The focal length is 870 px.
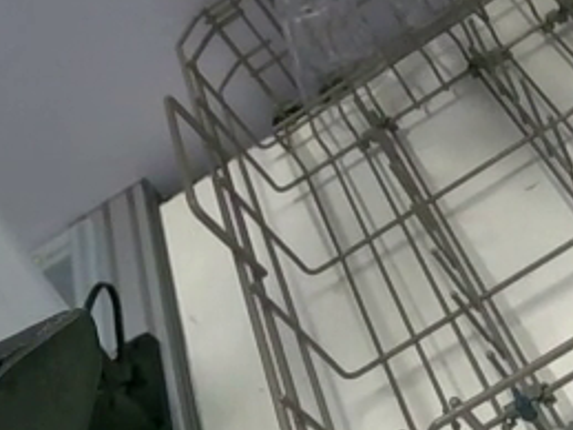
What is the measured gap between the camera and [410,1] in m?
0.805

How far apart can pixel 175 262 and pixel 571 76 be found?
1.261ft

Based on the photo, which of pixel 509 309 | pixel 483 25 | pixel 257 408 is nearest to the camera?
pixel 509 309

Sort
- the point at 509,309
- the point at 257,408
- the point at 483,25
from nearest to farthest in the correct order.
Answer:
the point at 509,309
the point at 257,408
the point at 483,25

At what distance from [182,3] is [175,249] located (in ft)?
0.725

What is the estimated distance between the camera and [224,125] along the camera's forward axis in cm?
84.8

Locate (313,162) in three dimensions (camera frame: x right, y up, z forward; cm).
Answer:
(2.5, 4.7, 78.7)

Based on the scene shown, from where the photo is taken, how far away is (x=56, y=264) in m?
0.891

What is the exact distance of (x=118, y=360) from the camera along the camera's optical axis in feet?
2.465

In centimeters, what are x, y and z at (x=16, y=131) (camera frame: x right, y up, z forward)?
(-24.6, 7.6, 82.6)

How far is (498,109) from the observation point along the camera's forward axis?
70.3 cm

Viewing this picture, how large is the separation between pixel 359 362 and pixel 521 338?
0.122 meters

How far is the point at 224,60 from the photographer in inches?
31.80

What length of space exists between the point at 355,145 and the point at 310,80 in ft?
0.358

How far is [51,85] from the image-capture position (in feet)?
2.632

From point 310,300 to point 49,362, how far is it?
0.564 metres

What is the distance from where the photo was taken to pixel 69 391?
5.51 inches

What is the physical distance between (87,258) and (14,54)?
0.208m

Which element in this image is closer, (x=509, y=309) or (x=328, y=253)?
(x=509, y=309)

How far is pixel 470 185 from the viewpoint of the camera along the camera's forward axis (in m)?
0.673

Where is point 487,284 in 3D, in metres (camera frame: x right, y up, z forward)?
(0.144, -0.050, 0.610)

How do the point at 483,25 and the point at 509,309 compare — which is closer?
the point at 509,309
